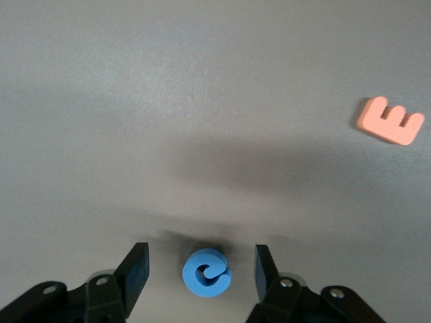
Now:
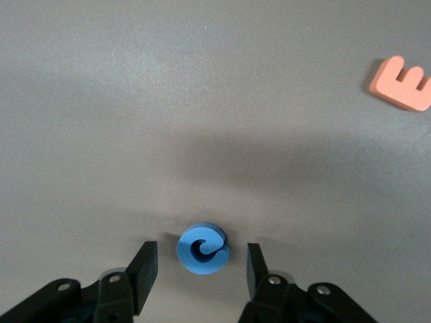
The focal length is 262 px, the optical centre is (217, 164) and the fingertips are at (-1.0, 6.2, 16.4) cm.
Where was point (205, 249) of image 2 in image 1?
[209, 273]
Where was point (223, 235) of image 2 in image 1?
[225, 261]
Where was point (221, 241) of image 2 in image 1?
[224, 266]
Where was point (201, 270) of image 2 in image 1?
[205, 293]
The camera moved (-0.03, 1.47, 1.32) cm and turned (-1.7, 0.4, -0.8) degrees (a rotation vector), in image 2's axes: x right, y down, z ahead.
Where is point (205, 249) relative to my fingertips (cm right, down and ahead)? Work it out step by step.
Match in image 1: (209, 273)
Lens distortion: small
Without the rotation = (209, 273) rotated by (1.7, -0.4, 0.8) degrees = (206, 264)
Disparity in y = 264 - 249 = 15 px
Pixels from centre = 264 - 164 = 100 px
Depth = (focal length × move down - pixels from centre × move ahead) / disparity = (262 × 1.47 - 100 × 1.32) / 15 = (385.14 - 132) / 15 = 253.14 / 15 = 16.9 cm
Right of the camera = (x - centre x) × depth / focal length = (205 - 217) × 16.9 / 262 = -0.8 cm
Down from the camera = (y - centre y) × depth / focal length = (249 - 164) × 16.9 / 262 = 5.5 cm
Offset = (right, down, depth) - fingertips = (-0.8, 5.5, 16.9) - (-1.0, 6.2, 16.4) = (0.2, -0.7, 0.5) cm
Is that point where the fingertips would close? maybe
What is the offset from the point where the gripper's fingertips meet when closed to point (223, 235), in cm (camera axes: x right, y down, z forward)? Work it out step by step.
Match in image 1: (225, 261)
Lens distortion: small
Without the rotation = (225, 261) rotated by (1.7, -0.4, 0.8) degrees = (222, 252)
Disparity in y = 252 - 235 = 17 px
Pixels from centre = 252 - 164 = 88 px
Depth = (focal length × move down - pixels from centre × move ahead) / disparity = (262 × 1.47 - 88 × 1.32) / 17 = (385.14 - 116.16) / 17 = 268.98 / 17 = 15.8 cm
Right of the camera = (x - centre x) × depth / focal length = (223 - 217) × 15.8 / 262 = 0.4 cm
Down from the camera = (y - centre y) × depth / focal length = (235 - 164) × 15.8 / 262 = 4.3 cm
Offset = (right, down, depth) - fingertips = (0.4, 4.3, 15.8) - (-1.0, 6.2, 16.4) = (1.4, -1.9, -0.6) cm
Is that point where the fingertips would close? no
